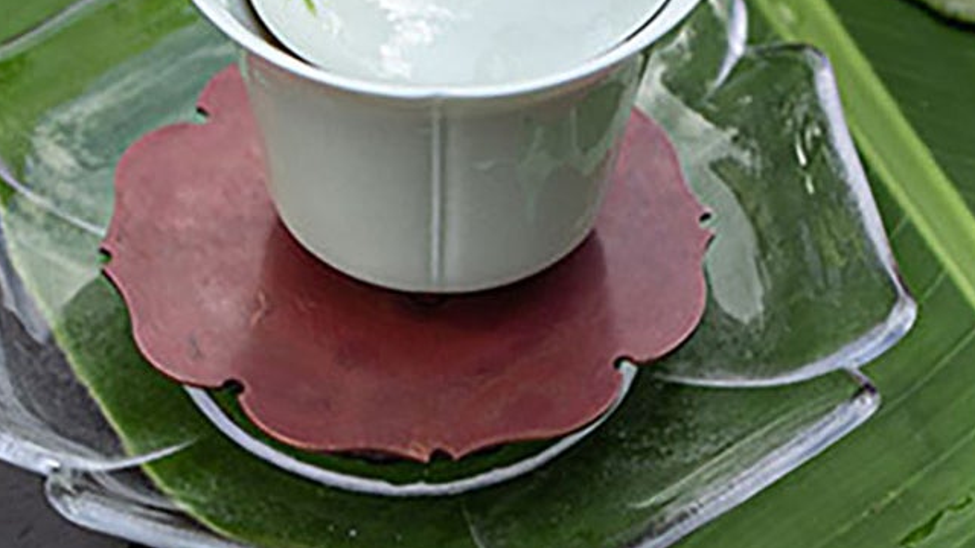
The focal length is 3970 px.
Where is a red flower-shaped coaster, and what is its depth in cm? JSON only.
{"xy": [380, 335], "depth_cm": 66.5}
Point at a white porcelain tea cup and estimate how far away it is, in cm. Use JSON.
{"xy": [430, 134], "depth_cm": 62.8}
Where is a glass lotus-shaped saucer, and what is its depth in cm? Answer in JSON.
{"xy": [393, 513], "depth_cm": 65.1}
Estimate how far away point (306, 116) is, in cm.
63.4
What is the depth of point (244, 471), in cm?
65.4
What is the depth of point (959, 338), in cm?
69.1
